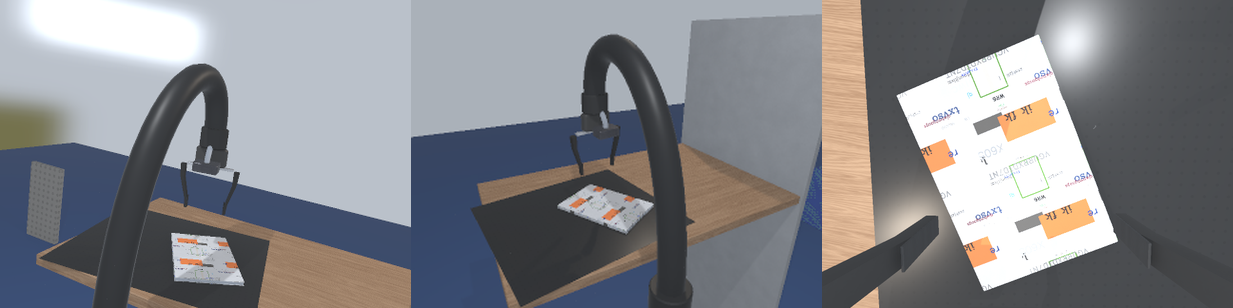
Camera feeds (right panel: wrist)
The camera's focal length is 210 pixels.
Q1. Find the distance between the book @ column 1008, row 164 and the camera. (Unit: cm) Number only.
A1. 23.8

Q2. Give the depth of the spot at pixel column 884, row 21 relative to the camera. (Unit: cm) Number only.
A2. 23.5

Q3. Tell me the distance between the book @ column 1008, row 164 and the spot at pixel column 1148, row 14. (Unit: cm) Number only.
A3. 22.3

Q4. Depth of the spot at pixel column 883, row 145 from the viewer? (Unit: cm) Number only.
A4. 24.7

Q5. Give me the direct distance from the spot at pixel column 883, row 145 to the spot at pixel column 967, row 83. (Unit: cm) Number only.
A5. 12.4

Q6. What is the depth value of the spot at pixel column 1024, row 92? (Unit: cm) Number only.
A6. 23.0

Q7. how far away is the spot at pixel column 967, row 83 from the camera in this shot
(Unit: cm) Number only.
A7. 23.1

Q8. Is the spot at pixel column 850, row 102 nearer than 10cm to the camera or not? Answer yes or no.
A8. no

